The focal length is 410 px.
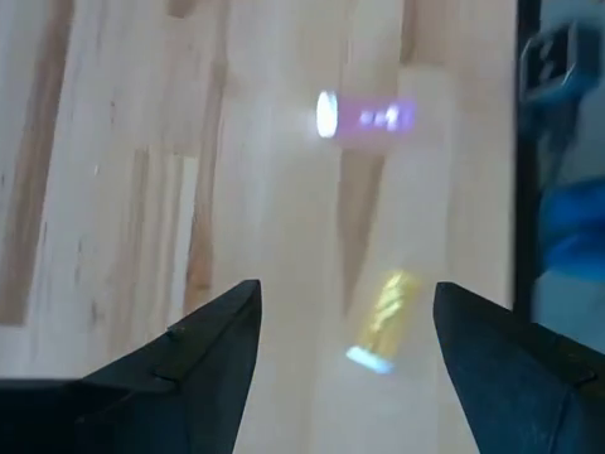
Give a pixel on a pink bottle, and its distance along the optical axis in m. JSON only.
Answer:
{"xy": [364, 117], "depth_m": 0.289}

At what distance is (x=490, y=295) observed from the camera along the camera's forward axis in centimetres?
29.3

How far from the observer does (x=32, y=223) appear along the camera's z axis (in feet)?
0.825

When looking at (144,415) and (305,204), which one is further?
(305,204)

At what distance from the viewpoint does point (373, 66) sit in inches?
11.54

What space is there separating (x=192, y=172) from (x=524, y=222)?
244mm

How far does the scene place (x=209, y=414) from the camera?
0.067 m

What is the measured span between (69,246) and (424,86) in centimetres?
26.3

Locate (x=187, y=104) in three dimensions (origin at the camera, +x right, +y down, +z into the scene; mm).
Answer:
(-75, -80, 271)

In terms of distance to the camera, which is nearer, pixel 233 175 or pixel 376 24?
pixel 233 175

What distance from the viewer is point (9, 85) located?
25.5 cm

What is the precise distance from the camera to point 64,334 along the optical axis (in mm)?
250

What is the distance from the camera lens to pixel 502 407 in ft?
0.245

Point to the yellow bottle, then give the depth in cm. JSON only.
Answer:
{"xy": [378, 323], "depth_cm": 27.9}

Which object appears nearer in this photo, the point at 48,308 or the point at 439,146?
the point at 48,308

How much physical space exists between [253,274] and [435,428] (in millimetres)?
166

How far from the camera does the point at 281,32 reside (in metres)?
0.285

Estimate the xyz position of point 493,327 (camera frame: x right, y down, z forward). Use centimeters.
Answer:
(3.7, 1.9, 7.7)

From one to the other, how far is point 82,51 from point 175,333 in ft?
0.847
